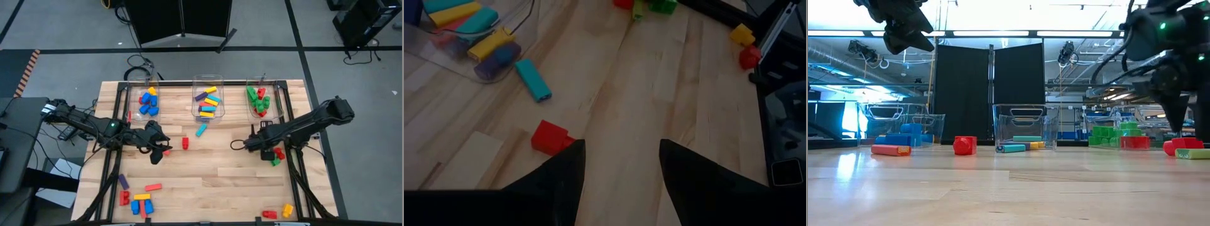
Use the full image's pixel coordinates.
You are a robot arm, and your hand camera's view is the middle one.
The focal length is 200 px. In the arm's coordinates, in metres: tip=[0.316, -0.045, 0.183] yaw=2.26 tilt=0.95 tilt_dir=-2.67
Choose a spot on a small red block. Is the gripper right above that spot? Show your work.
Small red block: pixel (549, 136)
Going straight down, the gripper lands at: (573, 203)
Offset right in the image: about -0.042 m
Offset up in the image: about 0.073 m
Image right, in the arm's axes = (cos(yaw), sin(yaw)) = (cos(2.26), sin(2.26)) = (-0.636, 0.772)
Image up, in the arm's axes = (-sin(yaw), cos(yaw)) = (-0.772, -0.636)
Move = offset right * image right + offset up * image up = -0.042 * (-0.636, 0.772) + 0.073 * (-0.772, -0.636) = (-0.030, -0.079) m
New position = tip + move = (0.316, -0.045) + (-0.030, -0.079) = (0.286, -0.124) m
Length of the move = sqrt((-0.030)^2 + (-0.079)^2) = 0.085 m
Lined up (within 0.02 m)? 0.085 >= 0.02, so no
